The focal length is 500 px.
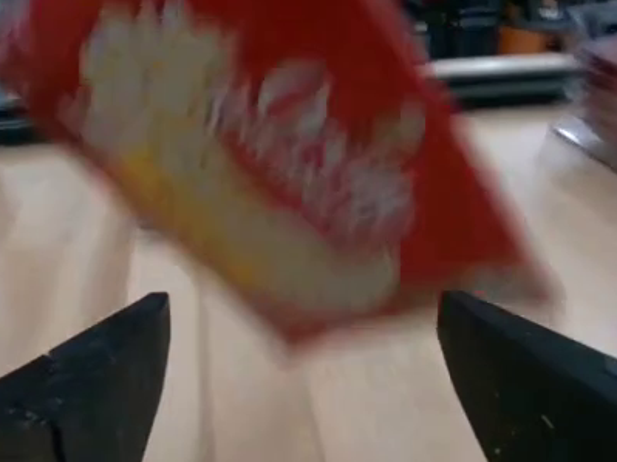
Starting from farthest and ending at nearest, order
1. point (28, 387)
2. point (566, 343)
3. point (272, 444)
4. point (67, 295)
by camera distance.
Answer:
1. point (67, 295)
2. point (272, 444)
3. point (566, 343)
4. point (28, 387)

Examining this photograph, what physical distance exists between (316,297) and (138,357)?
0.091 metres

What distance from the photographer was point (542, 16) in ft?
9.458

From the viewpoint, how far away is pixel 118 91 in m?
0.128

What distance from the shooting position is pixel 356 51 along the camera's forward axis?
12.0 centimetres

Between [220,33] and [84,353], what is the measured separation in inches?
3.23

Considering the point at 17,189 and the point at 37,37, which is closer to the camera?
the point at 37,37

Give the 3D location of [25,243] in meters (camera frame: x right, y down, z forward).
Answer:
(-0.197, 0.009, 0.331)

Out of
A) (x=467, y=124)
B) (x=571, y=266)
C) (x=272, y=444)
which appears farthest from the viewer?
(x=467, y=124)

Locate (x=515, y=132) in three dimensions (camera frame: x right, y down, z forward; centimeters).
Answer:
(19.4, -9.4, 49.7)

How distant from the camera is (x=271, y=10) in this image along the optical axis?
116mm

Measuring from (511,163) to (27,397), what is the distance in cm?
44.2

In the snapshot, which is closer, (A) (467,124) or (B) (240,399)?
(B) (240,399)

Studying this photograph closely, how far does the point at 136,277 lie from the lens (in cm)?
30.4

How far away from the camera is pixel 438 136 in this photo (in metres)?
0.132

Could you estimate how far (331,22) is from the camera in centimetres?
11.7

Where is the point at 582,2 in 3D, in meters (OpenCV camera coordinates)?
(1.609, -1.358, 3.125)

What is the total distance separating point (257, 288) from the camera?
169mm

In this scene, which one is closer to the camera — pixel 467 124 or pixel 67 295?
pixel 67 295

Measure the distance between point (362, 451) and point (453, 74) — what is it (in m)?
0.470

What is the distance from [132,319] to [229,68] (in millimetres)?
69

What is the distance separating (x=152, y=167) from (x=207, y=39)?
0.136ft

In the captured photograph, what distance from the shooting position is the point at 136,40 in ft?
0.394
